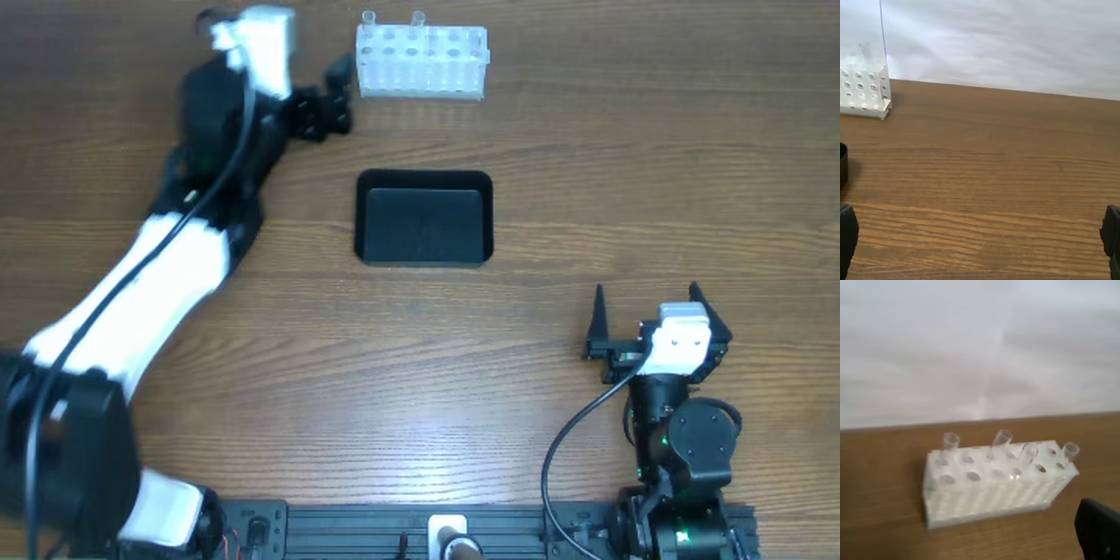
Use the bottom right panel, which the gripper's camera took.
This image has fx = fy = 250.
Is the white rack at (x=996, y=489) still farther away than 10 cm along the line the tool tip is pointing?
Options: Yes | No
Yes

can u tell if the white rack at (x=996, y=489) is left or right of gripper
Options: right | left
right

